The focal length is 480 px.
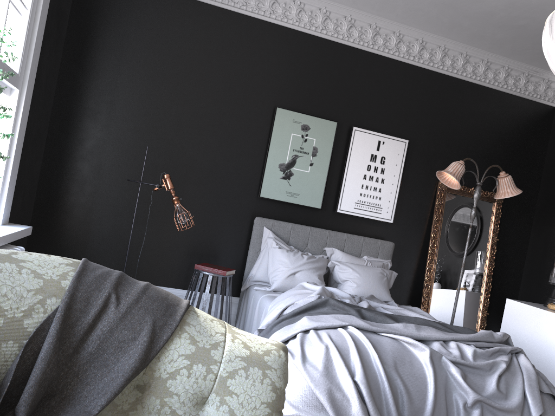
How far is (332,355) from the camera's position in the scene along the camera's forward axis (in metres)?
3.06

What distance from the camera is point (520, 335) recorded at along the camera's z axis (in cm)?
560

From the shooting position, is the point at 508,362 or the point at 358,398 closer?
the point at 358,398

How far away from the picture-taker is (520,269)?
6585 mm

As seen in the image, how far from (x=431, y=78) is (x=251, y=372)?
18.0 feet

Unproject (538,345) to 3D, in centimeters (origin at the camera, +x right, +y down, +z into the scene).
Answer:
(290, 142, 533)

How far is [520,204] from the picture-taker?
6.52 m

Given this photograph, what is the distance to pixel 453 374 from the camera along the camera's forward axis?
3201 millimetres

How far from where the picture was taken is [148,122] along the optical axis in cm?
525

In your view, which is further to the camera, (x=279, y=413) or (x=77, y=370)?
(x=279, y=413)

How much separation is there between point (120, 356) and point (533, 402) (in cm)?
301

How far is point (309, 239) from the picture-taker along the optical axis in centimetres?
561

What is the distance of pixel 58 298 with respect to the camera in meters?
1.29

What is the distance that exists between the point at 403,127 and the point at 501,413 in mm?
3737

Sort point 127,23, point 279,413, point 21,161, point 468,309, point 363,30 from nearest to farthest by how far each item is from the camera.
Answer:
point 279,413 < point 21,161 < point 127,23 < point 363,30 < point 468,309

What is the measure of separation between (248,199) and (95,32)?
7.88 ft

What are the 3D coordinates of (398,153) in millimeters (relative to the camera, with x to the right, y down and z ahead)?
(1504, -803, 5968)

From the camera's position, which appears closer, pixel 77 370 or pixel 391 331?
pixel 77 370

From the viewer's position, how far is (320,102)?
5.73 meters

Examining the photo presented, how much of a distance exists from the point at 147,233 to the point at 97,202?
0.62 metres

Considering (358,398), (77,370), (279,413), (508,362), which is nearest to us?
(77,370)

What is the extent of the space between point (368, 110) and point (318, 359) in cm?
372

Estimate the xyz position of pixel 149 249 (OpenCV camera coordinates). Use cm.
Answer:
(-142, 36, 533)
